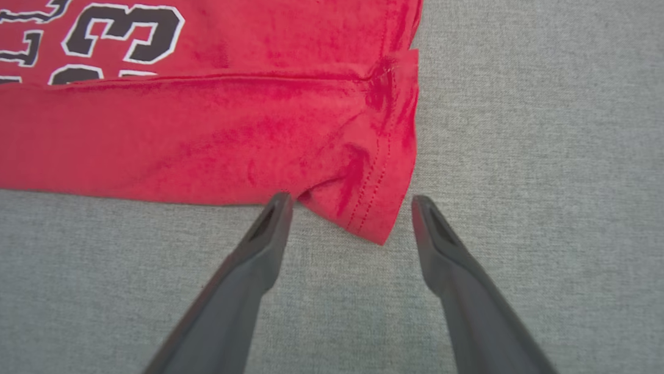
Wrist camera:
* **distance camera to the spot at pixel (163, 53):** 16.8 cm
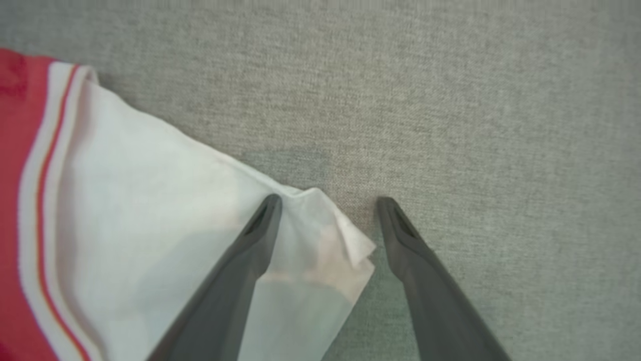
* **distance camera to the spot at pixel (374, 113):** 9.3 cm
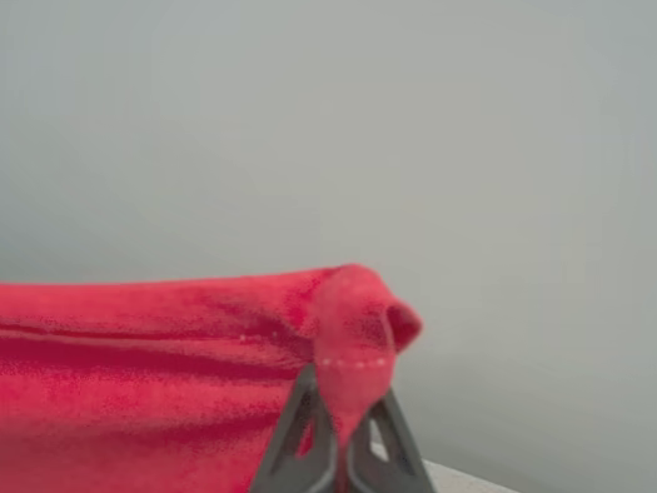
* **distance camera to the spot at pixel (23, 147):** 61.8 cm
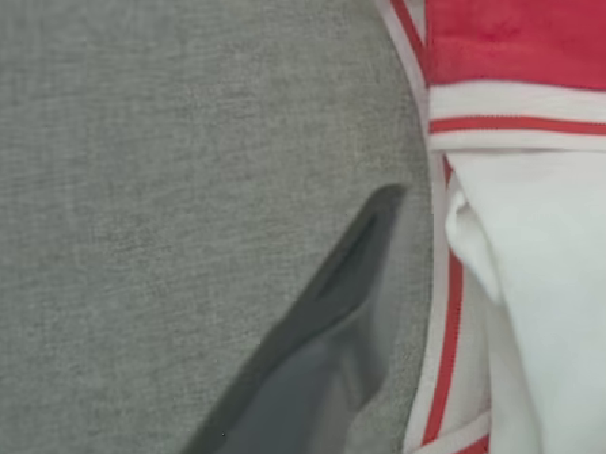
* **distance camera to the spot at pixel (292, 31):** 19.4 cm
